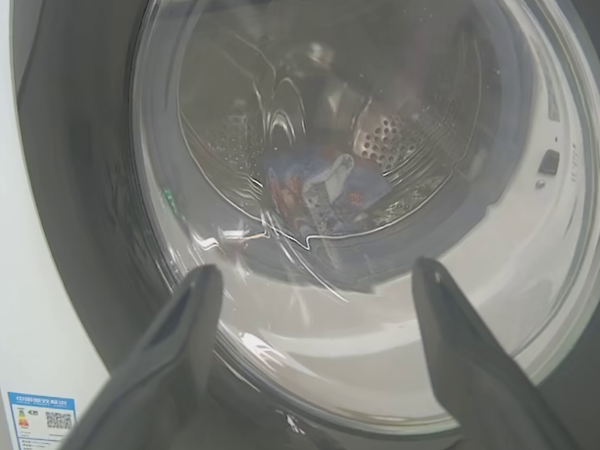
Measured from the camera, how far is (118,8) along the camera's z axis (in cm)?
31.7

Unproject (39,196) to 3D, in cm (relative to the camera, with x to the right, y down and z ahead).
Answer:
(-20.2, -2.2, 37.9)

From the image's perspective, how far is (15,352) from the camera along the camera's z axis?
0.494 metres

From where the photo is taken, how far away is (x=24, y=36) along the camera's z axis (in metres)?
0.315

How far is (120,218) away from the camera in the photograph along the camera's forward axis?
0.389m

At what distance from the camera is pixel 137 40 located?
33.4 cm

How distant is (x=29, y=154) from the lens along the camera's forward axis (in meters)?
0.363

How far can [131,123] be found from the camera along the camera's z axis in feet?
1.199

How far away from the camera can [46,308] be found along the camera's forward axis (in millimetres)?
466

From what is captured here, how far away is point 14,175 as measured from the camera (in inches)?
15.77
